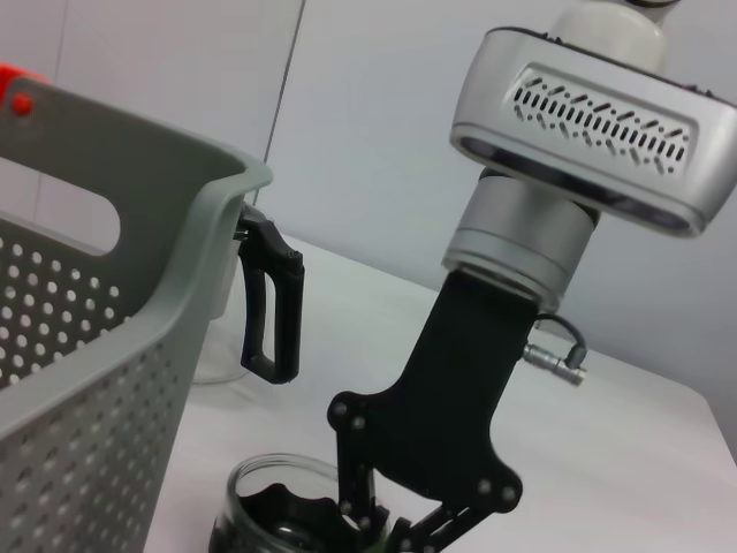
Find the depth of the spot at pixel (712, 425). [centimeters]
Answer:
Approx. 70.7 centimeters
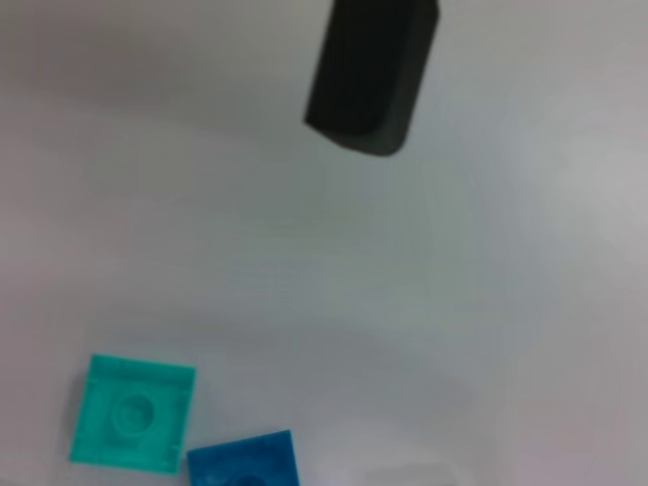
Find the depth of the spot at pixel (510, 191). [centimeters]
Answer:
Approx. 23.5 centimeters
